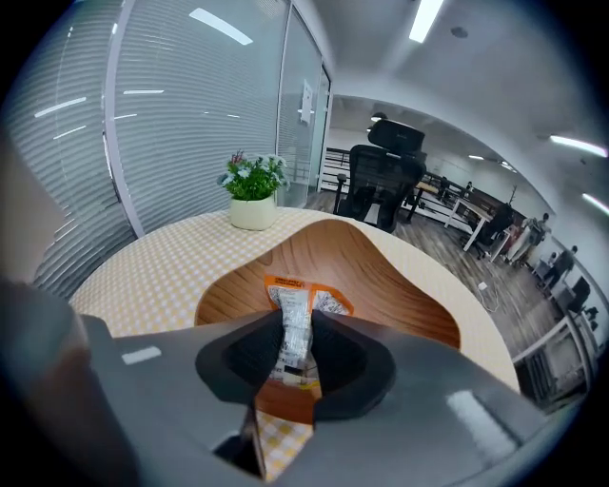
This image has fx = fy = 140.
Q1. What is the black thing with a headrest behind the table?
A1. An office chair

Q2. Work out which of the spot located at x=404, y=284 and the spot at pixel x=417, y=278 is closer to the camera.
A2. the spot located at x=404, y=284

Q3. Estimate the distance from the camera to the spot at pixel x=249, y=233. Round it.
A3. 35 centimetres

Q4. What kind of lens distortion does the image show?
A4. Wide-angle fisheye distortion

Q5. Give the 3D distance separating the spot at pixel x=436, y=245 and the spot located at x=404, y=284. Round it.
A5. 248 centimetres

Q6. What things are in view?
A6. A gripper, a packet, a wooden board or tray, a checkered tablecloth, a potted plant, office chairs, desks, people and glass partitions with blinds are in view.

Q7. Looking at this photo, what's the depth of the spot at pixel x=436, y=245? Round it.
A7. 173 centimetres

